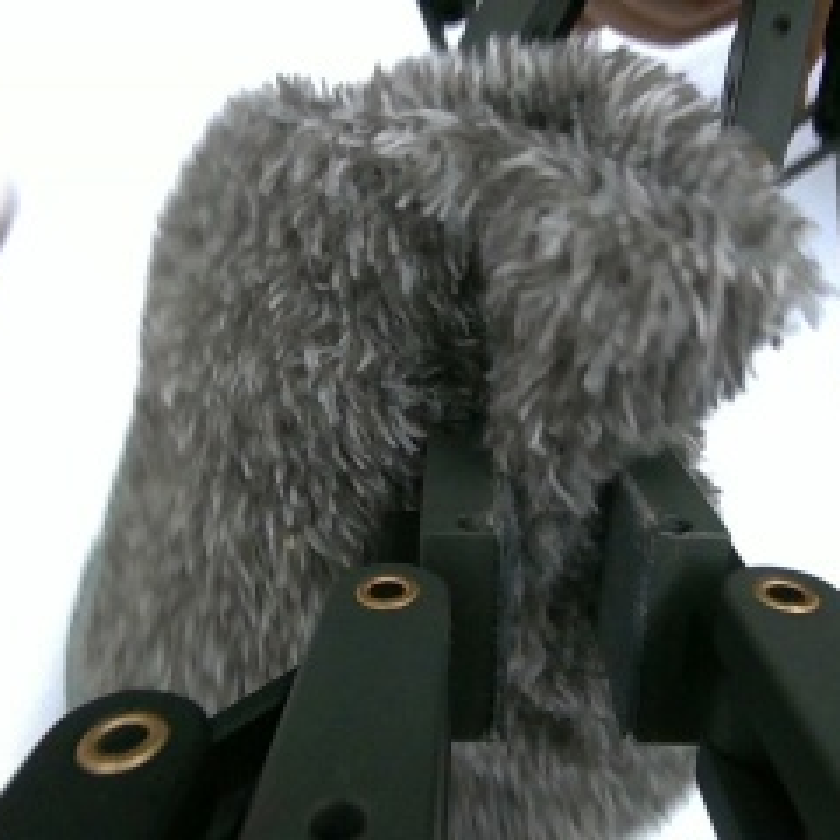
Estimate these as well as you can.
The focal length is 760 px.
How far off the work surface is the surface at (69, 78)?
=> It's 0.000 m up.
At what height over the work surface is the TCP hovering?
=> The drop is 0.118 m.
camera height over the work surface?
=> The camera is at 0.222 m.
